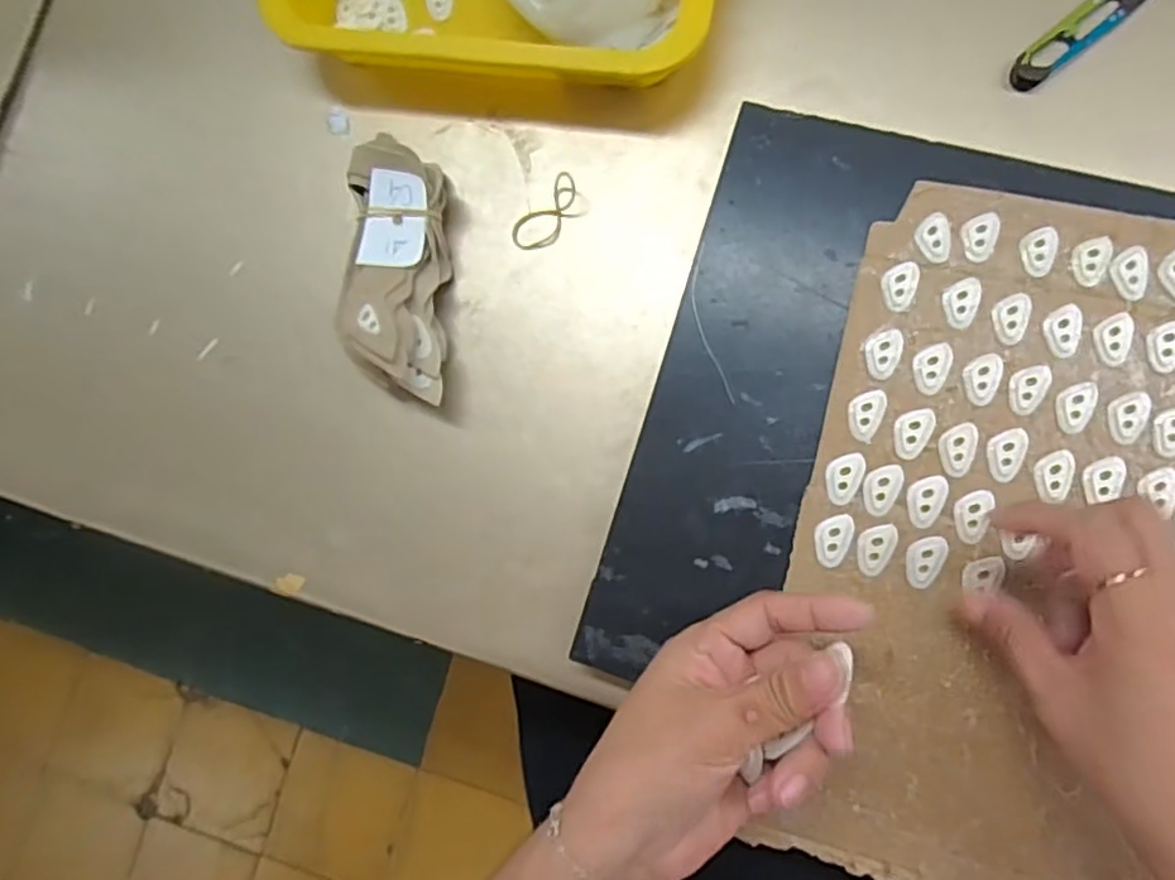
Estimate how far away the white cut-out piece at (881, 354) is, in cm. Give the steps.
Edges: (883, 330), (883, 380)
Physical size ≈ 2.4 cm
Size in pixels = 380 - 330 = 50 px
Focal length ≈ 720 px
Depth = focal length × physical size / size in pixels = 720 × 2.4 / 50 = 34.6 cm
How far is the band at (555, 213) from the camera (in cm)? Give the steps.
Edges: (574, 178), (515, 246)
Physical size ≈ 5.1 cm
Size in pixels = √((574 - 515)² + (246 - 178)²) = 90 px
Depth = focal length × physical size / size in pixels = 720 × 5.1 / 90 = 40.8 cm
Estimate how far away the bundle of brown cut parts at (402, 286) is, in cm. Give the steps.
Edges: (406, 145), (385, 381)
Physical size ≈ 13.1 cm
Size in pixels = √((406 - 385)² + (381 - 145)²) = 237 px
Depth = focal length × physical size / size in pixels = 720 × 13.1 / 237 = 39.8 cm
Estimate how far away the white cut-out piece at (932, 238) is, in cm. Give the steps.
Edges: (934, 212), (934, 264)
Physical size ≈ 2.5 cm
Size in pixels = 264 - 212 = 52 px
Depth = focal length × physical size / size in pixels = 720 × 2.5 / 52 = 34.6 cm
